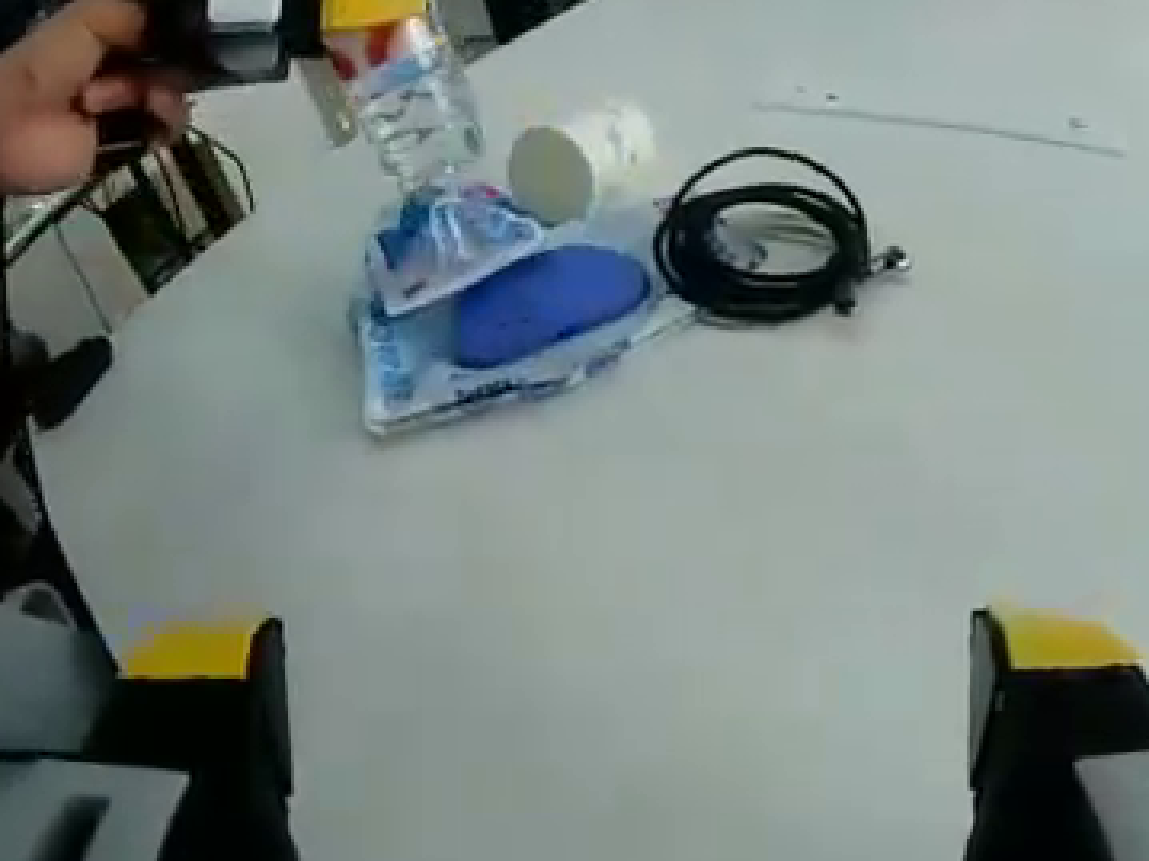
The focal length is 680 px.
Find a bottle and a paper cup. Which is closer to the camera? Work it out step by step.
Bottle: pixel (398, 78), depth ≈ 28.4 cm
Paper cup: pixel (574, 168), depth ≈ 39.4 cm
Depths: 28.4 < 39.4
Closer: bottle
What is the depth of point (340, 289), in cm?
44.2
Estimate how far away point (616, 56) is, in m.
0.702
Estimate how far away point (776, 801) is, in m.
0.158
